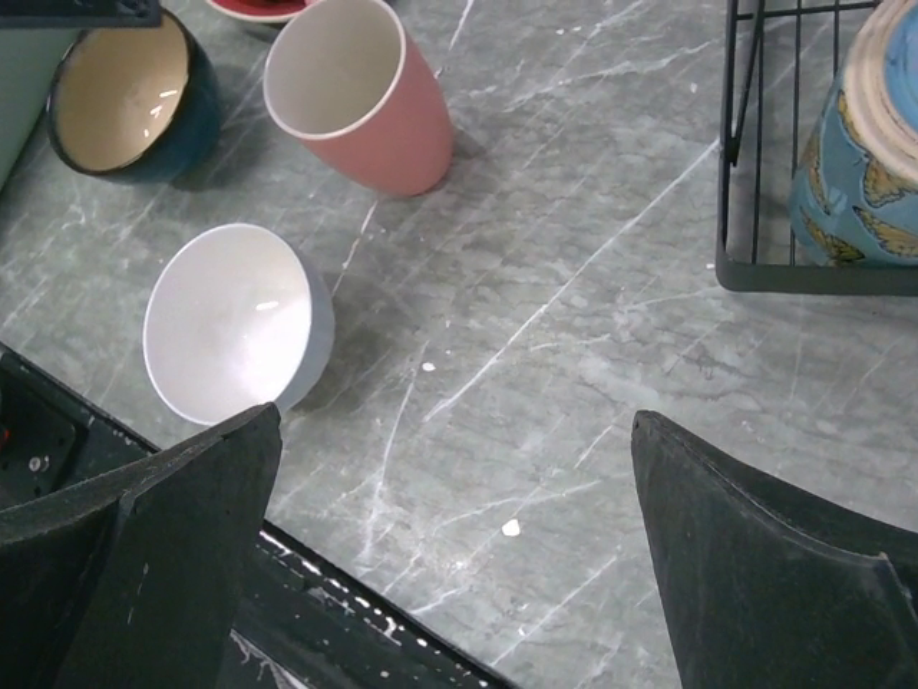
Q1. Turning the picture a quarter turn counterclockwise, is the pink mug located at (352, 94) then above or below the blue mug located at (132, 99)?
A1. Above.

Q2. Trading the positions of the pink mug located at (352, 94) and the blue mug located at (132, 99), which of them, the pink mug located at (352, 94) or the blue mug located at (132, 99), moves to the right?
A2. The blue mug.

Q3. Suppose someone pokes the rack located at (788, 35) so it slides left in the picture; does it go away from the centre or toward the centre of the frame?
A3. Toward the centre.

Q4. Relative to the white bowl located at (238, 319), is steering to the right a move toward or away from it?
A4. Away from.

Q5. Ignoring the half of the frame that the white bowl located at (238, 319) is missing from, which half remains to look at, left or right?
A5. Left.

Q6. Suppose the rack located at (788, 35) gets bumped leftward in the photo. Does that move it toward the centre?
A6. Yes.

